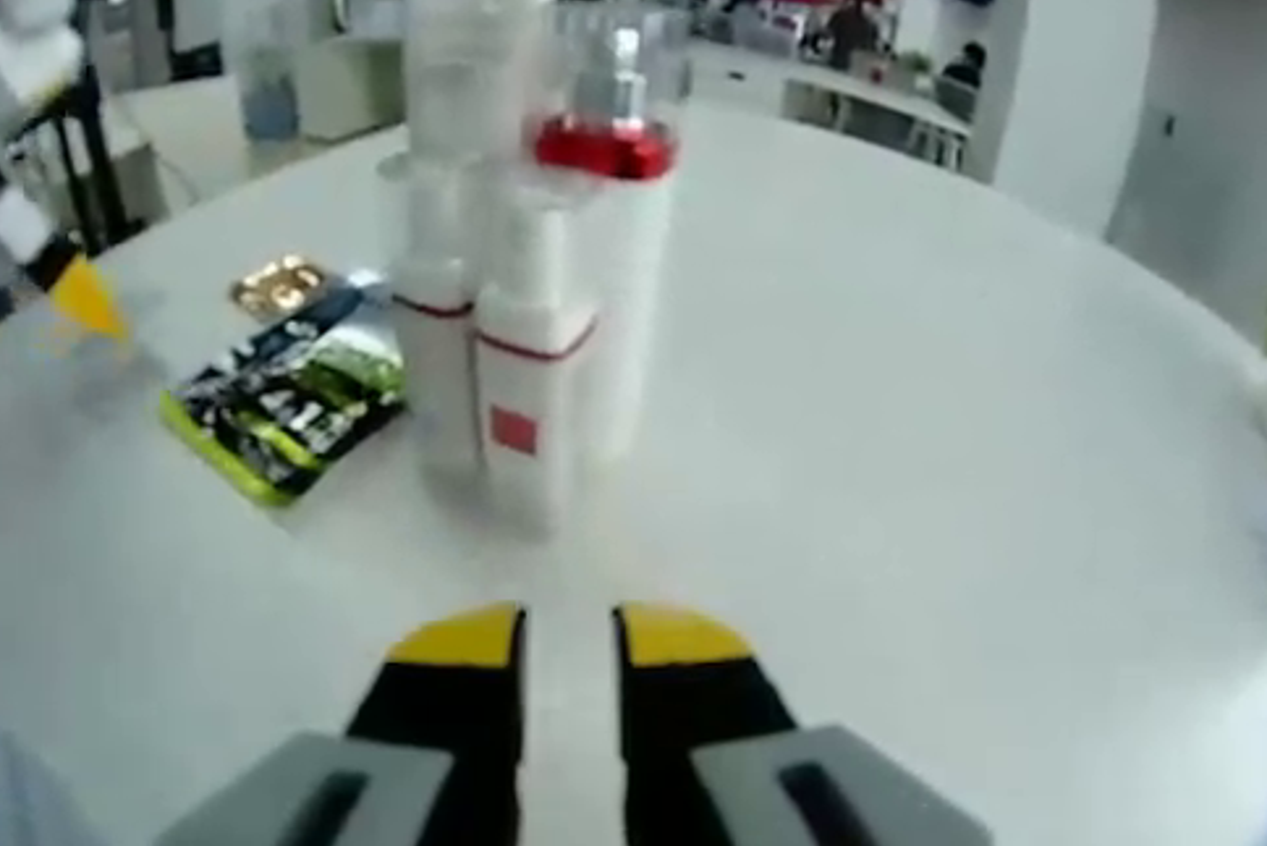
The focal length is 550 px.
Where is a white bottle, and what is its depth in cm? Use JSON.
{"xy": [535, 328], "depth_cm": 13.7}
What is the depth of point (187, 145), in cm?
156.9
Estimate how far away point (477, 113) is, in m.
0.148
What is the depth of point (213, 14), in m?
2.757
